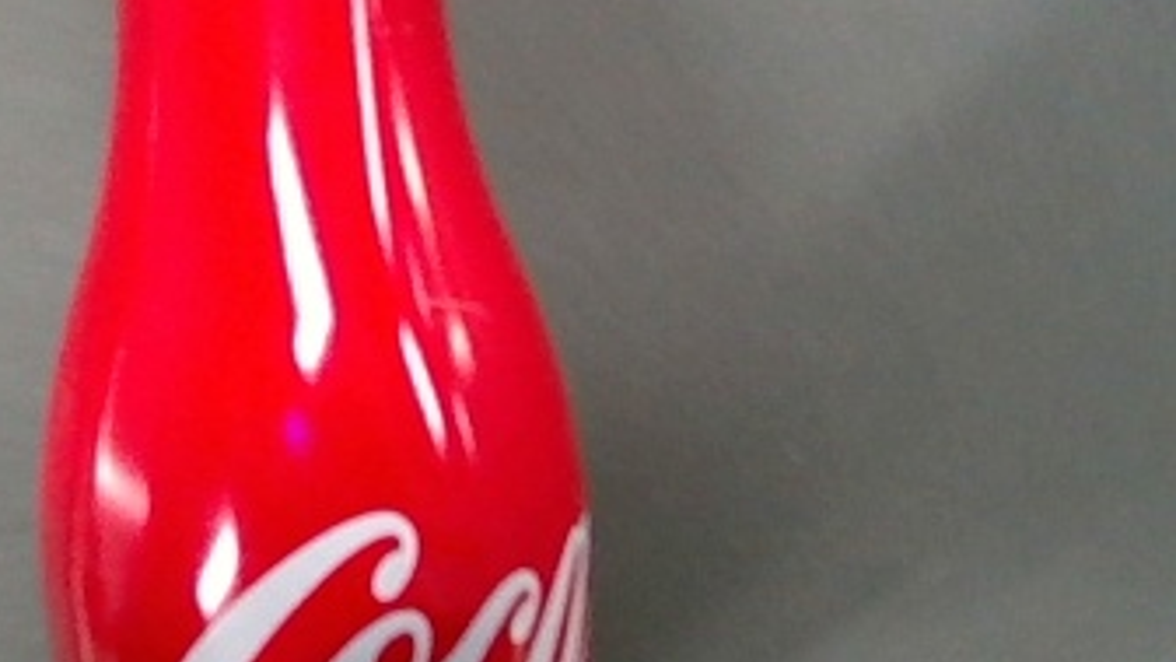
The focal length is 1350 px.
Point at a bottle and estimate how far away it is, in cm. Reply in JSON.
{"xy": [316, 485], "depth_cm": 10.0}
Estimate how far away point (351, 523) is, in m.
0.101
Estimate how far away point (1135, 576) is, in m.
0.172
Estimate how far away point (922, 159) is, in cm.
16.3
